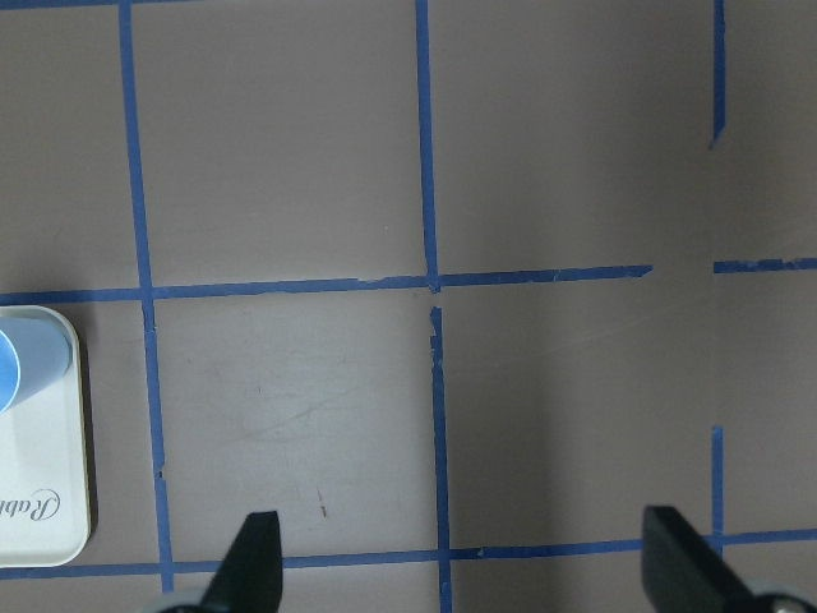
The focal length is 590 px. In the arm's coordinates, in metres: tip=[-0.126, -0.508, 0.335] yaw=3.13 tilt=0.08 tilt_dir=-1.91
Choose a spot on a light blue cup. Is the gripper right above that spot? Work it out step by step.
Light blue cup: at (35, 351)
Going straight down, the gripper lands at: (419, 362)
Error right in the picture ≈ -0.285 m
Error up in the picture ≈ 0.023 m
Picture right, in the arm's axes = (cos(yaw), sin(yaw)) = (cos(3.13), sin(3.13)) = (-1.000, 0.012)
Picture up, in the arm's axes = (-sin(yaw), cos(yaw)) = (-0.012, -1.000)
Move = error right * picture right + error up * picture up = -0.285 * (-1.000, 0.012) + 0.023 * (-0.012, -1.000) = (0.285, -0.026) m
Target = tip + move = (-0.126, -0.508) + (0.285, -0.026) = (0.159, -0.534) m
Length of the move = sqrt(0.285^2 + (-0.026)^2) = 0.286 m
Lined up (within 0.02 m)? 0.286 >= 0.02, so no
